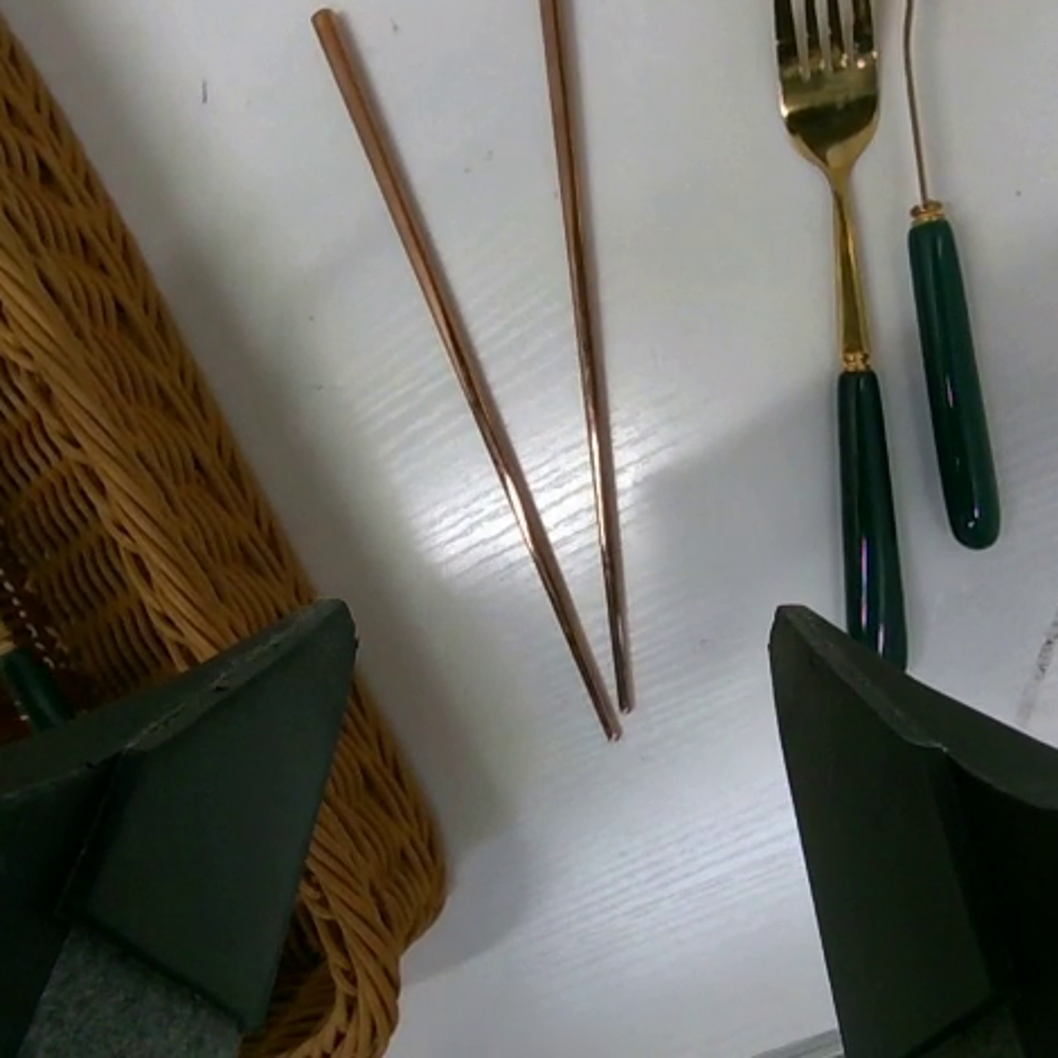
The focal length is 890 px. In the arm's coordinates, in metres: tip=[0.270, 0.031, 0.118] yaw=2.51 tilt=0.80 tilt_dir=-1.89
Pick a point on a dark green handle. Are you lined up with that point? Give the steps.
Dark green handle: pixel (948, 359)
Spot straight below the gripper: (685, 537)
Offset right in the picture ~ 0.066 m
Offset up in the picture ~ 0.048 m
Picture right, in the arm's axes = (cos(yaw), sin(yaw)) = (cos(2.51), sin(2.51)) = (-0.807, 0.590)
Picture up, in the arm's axes = (-sin(yaw), cos(yaw)) = (-0.590, -0.807)
Move = offset right * picture right + offset up * picture up = 0.066 * (-0.807, 0.590) + 0.048 * (-0.590, -0.807) = (-0.082, 0.000) m
New position = tip + move = (0.270, 0.031) + (-0.082, 0.000) = (0.188, 0.031) m
Length of the move = sqrt((-0.082)**2 + 0.000**2) = 0.082 m
Lined up (within 0.02 m)? 0.082 >= 0.02, so no
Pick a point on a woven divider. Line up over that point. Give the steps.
Woven divider: pixel (118, 530)
Spot straight below the gripper: (685, 537)
Offset right in the picture ~ -0.135 m
Offset up in the picture ~ 0.004 m
Picture right, in the arm's axes = (cos(yaw), sin(yaw)) = (cos(2.51), sin(2.51)) = (-0.807, 0.590)
Picture up, in the arm's axes = (-sin(yaw), cos(yaw)) = (-0.590, -0.807)
Move = offset right * picture right + offset up * picture up = -0.135 * (-0.807, 0.590) + 0.004 * (-0.590, -0.807) = (0.107, -0.083) m
New position = tip + move = (0.270, 0.031) + (0.107, -0.083) = (0.377, -0.052) m
Length of the move = sqrt(0.107**2 + (-0.083)**2) = 0.135 m
Lined up before the move (within 0.02 m)? 0.135 >= 0.02, so no
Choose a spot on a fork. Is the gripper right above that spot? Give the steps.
Fork: pixel (829, 79)
Spot straight below the gripper: (685, 537)
Offset right in the picture ~ 0.036 m
Offset up in the picture ~ 0.119 m
Picture right, in the arm's axes = (cos(yaw), sin(yaw)) = (cos(2.51), sin(2.51)) = (-0.807, 0.590)
Picture up, in the arm's axes = (-sin(yaw), cos(yaw)) = (-0.590, -0.807)
Move = offset right * picture right + offset up * picture up = 0.036 * (-0.807, 0.590) + 0.119 * (-0.590, -0.807) = (-0.099, -0.075) m
New position = tip + move = (0.270, 0.031) + (-0.099, -0.075) = (0.171, -0.044) m
Length of the move = sqrt((-0.099)**2 + (-0.075)**2) = 0.124 m
Lined up (within 0.02 m)? 0.124 >= 0.02, so no
